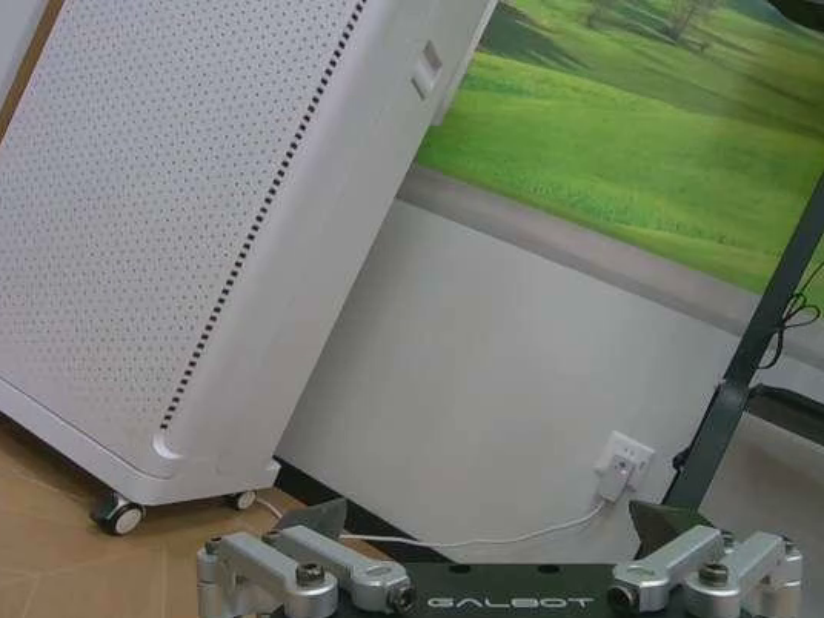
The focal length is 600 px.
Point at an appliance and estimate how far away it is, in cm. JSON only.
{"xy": [202, 160], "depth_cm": 85.9}
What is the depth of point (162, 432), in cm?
84.0
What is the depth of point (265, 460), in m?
1.080
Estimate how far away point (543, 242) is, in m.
1.216
